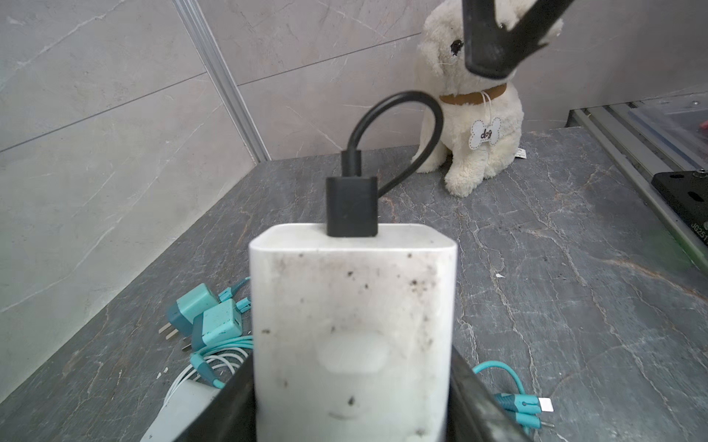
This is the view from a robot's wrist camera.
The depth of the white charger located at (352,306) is 6.1 centimetres.
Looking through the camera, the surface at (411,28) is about 46.0 centimetres away.
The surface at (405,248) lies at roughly 6.2 centimetres from the camera.
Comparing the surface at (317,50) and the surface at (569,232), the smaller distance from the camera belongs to the surface at (569,232).
